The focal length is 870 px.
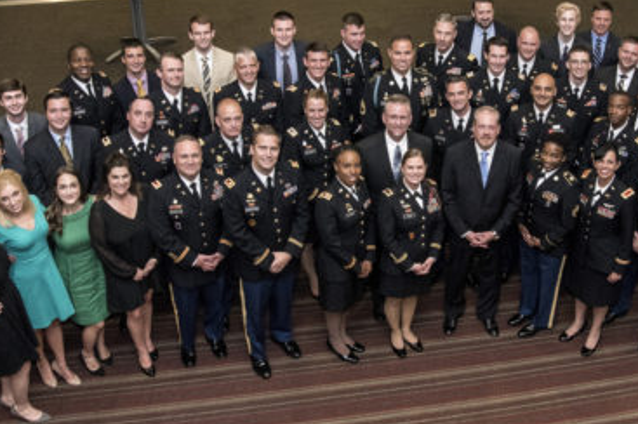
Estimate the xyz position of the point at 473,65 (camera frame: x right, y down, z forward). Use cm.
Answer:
(109, -103, 603)

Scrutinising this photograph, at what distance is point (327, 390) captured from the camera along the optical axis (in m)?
4.89

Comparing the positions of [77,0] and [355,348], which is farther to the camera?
[77,0]

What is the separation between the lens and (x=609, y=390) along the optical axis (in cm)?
481

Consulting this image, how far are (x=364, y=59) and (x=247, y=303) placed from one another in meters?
2.09

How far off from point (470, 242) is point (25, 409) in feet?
8.37

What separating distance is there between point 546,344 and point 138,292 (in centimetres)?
238

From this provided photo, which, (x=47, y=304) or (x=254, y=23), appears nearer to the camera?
(x=47, y=304)

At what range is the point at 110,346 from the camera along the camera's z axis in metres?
5.23

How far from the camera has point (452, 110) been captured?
5265 millimetres

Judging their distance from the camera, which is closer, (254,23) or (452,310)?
(452,310)

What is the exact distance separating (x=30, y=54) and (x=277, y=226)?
523 cm

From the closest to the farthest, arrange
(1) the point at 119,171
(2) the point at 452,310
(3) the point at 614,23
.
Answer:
(1) the point at 119,171 < (2) the point at 452,310 < (3) the point at 614,23

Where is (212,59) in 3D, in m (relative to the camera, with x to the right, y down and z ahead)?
(-0.75, -1.09, 6.21)

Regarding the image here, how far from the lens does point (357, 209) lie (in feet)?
15.1

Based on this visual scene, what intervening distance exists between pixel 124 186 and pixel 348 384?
1659mm

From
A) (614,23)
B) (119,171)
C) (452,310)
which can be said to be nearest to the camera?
(119,171)

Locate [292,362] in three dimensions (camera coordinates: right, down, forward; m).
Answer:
(-0.15, 0.87, 5.08)

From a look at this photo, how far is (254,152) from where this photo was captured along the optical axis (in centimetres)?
455

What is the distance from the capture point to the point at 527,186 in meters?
4.89

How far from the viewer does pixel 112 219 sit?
4441mm

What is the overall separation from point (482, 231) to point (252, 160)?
4.41ft

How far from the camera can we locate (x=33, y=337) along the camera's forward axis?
180 inches
